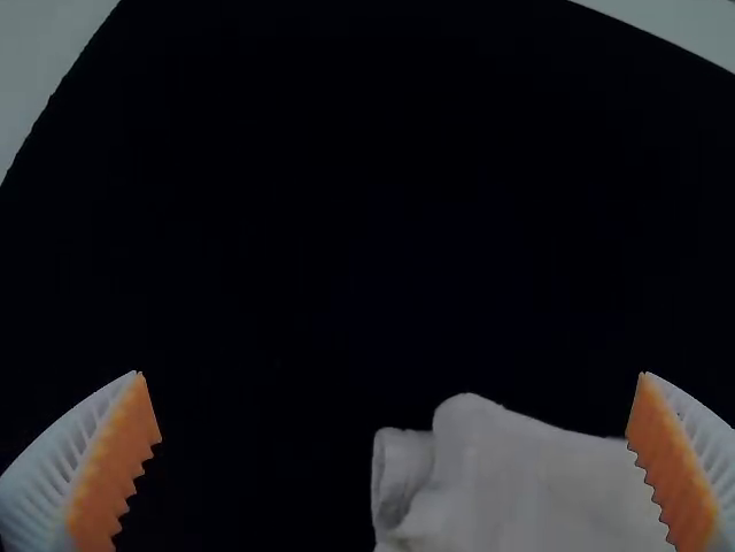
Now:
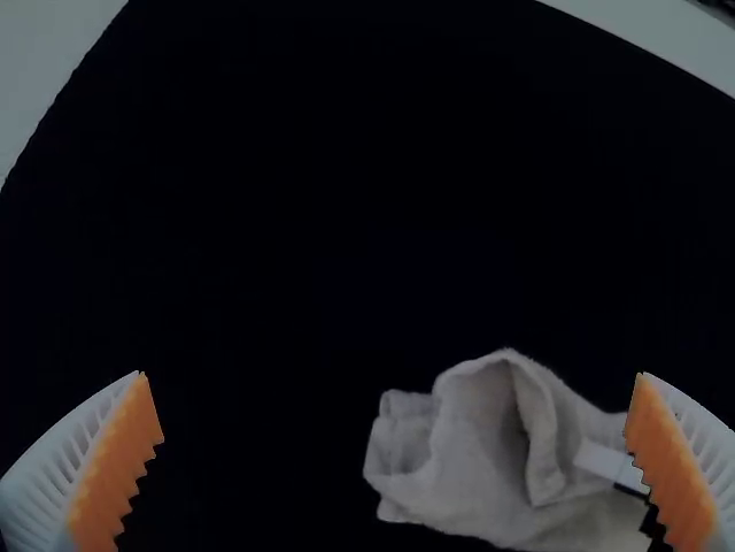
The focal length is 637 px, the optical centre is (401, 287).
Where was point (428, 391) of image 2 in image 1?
[426, 427]
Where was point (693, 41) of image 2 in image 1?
[706, 26]
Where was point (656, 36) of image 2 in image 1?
[668, 22]
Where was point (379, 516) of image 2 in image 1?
out of view
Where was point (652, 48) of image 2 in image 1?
[665, 35]
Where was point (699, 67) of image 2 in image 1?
[715, 52]
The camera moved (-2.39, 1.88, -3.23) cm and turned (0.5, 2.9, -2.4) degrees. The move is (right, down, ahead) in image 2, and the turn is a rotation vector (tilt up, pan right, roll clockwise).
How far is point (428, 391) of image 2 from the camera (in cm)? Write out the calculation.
Match in image 1: (426, 427)
Lens distortion: small
Without the rotation = (426, 427) rotated by (-0.5, -2.9, 2.4) degrees = (388, 433)
Shift in y = 433 - 391 = 42 px
Pixels from centre = 433 - 287 = 146 px
Depth = (focal length * move down - pixels from centre * move ahead) / shift = (637 * 1.88 - 146 * (-3.23)) / 42 = (1197.56 - (-471.58)) / 42 = 1669.14 / 42 = 39.7 cm
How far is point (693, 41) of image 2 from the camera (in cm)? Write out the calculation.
Match in image 1: (706, 26)
Lens distortion: too large to triangulate
Depth by eye ~ 78.0 cm
